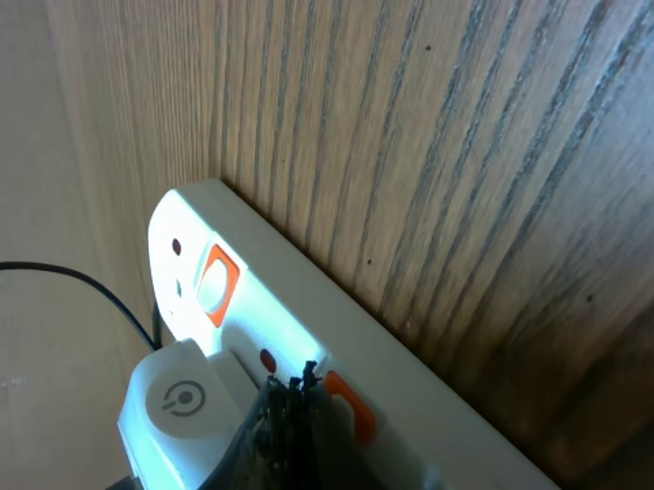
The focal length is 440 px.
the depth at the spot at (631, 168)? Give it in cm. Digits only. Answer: 6.4
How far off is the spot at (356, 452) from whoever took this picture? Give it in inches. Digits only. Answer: 2.5
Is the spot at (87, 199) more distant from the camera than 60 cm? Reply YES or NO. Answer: NO
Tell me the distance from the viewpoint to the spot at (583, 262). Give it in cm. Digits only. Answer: 7.2
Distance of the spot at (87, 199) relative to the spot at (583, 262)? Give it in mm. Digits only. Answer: 417
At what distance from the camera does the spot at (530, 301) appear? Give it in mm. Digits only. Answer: 80
